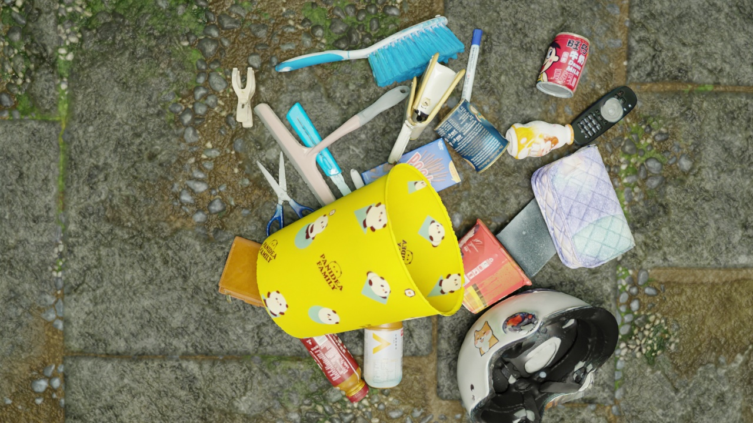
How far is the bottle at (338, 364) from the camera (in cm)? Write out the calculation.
Endpoints: (316, 336), (361, 399)
Physical span ≈ 13.5 cm
Apparent span = √((361 - 316)² + (399 - 336)²) = 77 px
Focal length ≈ 540 px
Distance from the camera = focal length × physical span / apparent span = 540 × 13.5 / 77 = 94.7 cm
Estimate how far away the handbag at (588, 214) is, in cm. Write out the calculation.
Endpoints: (561, 158), (604, 263)
Physical span ≈ 19.7 cm
Apparent span = √((604 - 561)² + (263 - 158)²) = 113 px
Distance from the camera = focal length × physical span / apparent span = 540 × 19.7 / 113 = 94.1 cm
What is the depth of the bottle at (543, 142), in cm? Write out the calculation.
Endpoints: (506, 140), (573, 131)
Physical span ≈ 11.6 cm
Apparent span = √((573 - 506)² + (140 - 131)²) = 68 px
Distance from the camera = focal length × physical span / apparent span = 540 × 11.6 / 68 = 92.1 cm
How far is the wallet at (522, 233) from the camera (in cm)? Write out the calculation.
Endpoints: (515, 216), (549, 260)
Physical span ≈ 9.8 cm
Apparent span = √((549 - 515)² + (260 - 216)²) = 56 px
Distance from the camera = focal length × physical span / apparent span = 540 × 9.8 / 56 = 94.5 cm
